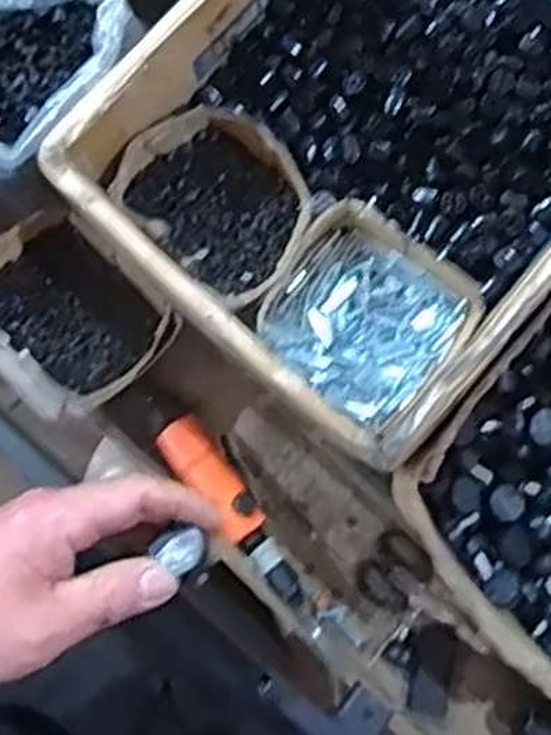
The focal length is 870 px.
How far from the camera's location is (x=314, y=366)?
735 millimetres

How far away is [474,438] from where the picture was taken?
0.728m

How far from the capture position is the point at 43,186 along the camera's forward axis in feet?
2.416

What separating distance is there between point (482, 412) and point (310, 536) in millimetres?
215

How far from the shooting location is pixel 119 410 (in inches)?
32.22

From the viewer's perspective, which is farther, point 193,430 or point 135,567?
point 193,430

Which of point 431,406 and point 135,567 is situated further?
point 431,406

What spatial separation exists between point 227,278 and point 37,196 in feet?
0.598

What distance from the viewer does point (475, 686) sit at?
828 mm

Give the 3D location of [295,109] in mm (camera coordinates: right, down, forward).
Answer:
(18, -236, 765)

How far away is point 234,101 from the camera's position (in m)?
0.767

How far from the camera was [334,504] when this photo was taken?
0.846 m

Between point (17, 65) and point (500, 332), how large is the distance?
1.421 ft

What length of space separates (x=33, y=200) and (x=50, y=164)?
0.429ft

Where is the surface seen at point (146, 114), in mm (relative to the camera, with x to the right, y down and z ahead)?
(-110, -216, 718)

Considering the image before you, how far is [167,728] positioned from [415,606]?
304mm

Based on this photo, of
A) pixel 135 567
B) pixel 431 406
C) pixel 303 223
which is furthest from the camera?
pixel 303 223

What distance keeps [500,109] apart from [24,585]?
546mm

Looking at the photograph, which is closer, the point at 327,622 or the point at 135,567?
the point at 135,567

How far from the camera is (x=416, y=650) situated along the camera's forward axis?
0.824m

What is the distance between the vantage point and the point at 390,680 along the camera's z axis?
2.698ft

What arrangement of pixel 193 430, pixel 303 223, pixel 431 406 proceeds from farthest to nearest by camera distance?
pixel 193 430, pixel 303 223, pixel 431 406

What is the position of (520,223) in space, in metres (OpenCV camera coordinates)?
(0.210, -0.124, 0.729)
